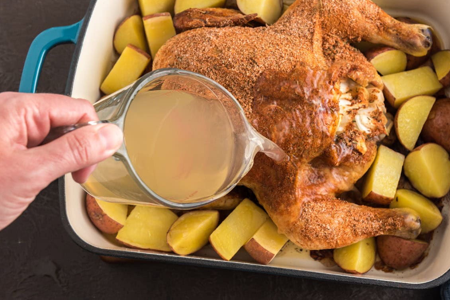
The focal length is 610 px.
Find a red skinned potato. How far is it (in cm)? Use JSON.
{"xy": [441, 124], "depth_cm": 54.5}
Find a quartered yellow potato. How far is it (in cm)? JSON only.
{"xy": [237, 228], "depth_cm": 51.7}
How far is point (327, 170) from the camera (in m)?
0.497
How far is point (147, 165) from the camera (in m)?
0.423
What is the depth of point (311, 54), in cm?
50.2
